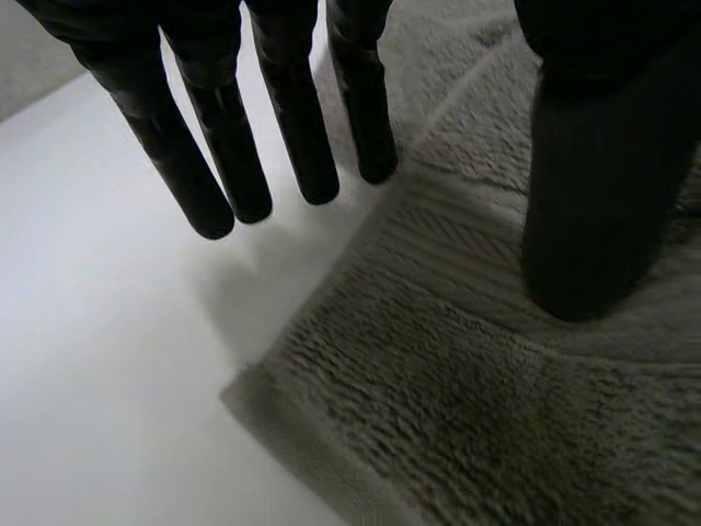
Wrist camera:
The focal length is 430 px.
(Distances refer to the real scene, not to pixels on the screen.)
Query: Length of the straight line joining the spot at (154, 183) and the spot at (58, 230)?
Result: approximately 10.0cm
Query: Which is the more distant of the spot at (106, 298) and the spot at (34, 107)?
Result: the spot at (34, 107)
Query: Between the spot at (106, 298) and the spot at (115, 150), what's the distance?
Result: approximately 19.2cm
